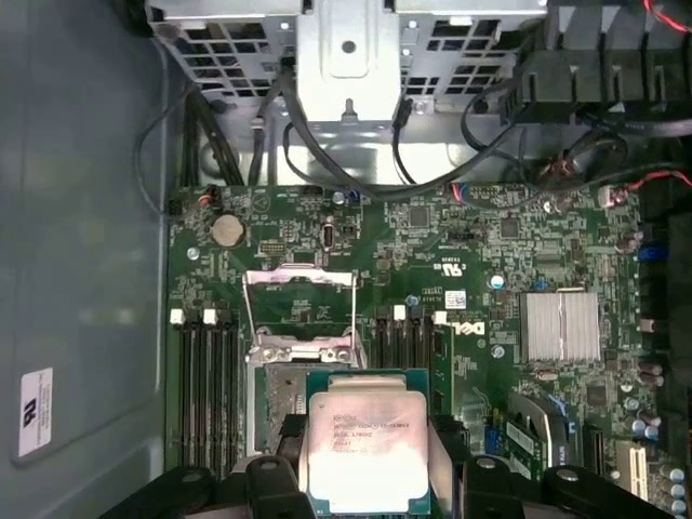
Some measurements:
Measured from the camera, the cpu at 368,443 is 15.1 centimeters away.
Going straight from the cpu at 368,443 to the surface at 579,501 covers 7.0 centimeters.
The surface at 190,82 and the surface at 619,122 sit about 24.3 centimeters from each other.
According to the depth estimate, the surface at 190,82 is 27.1 centimeters from the camera.
